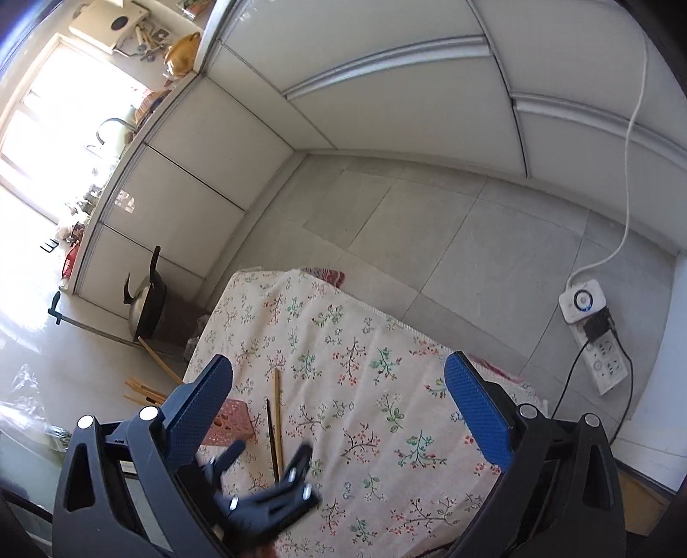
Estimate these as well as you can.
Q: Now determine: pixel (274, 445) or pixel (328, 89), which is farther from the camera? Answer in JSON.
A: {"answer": "pixel (328, 89)"}
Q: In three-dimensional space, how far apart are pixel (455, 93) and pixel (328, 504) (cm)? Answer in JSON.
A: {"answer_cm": 68.2}
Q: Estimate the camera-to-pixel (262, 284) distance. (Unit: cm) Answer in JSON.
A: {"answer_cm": 54.0}
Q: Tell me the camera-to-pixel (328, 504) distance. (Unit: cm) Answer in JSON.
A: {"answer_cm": 24.7}
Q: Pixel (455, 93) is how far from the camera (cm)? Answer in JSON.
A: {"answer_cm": 36.3}
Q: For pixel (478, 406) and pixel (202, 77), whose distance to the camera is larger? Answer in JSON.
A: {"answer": "pixel (202, 77)"}
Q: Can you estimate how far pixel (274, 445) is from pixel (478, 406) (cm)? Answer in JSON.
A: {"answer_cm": 35.9}
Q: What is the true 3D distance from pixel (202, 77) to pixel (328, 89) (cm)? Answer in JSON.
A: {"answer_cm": 71.8}
